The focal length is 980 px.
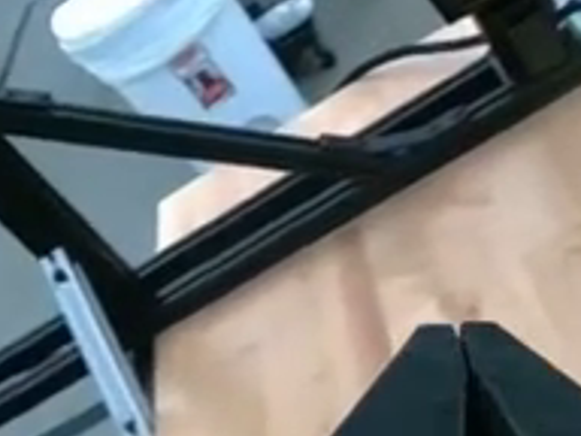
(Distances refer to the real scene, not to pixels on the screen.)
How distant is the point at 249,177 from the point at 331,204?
0.130 metres

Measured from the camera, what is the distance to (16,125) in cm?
65.4

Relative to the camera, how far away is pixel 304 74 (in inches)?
112.14

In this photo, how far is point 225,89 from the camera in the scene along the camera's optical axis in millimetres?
2480

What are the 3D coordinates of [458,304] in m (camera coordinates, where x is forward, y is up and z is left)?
(0.599, -0.053, -0.104)

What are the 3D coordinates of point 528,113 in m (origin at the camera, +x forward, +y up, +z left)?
(0.689, 0.075, -0.171)

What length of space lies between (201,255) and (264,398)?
169 mm

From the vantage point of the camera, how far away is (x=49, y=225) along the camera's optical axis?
2.299ft

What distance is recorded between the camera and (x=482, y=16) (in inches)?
26.27

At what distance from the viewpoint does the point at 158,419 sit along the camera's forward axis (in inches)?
27.38

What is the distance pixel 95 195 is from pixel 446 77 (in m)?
2.397

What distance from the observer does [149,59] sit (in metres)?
2.371

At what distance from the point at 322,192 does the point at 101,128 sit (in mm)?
174

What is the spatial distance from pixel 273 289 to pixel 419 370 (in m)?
0.633

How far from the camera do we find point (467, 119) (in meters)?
0.692

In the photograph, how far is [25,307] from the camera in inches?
108.48

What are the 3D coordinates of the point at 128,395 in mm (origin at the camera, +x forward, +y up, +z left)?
(689, -122, 110)
